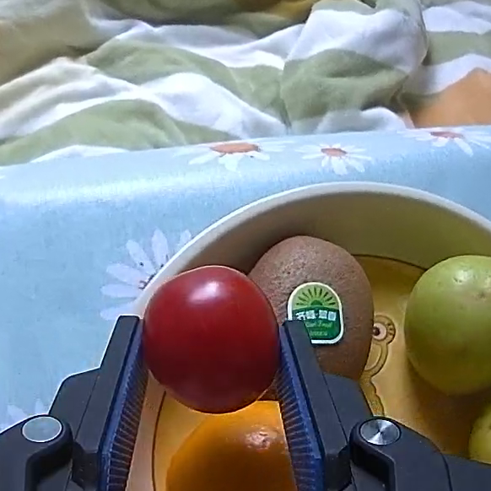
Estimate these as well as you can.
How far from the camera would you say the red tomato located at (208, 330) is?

Maybe 10.4 cm.

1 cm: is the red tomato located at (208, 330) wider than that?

Yes

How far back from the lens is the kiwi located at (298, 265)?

16.9 cm from the camera.

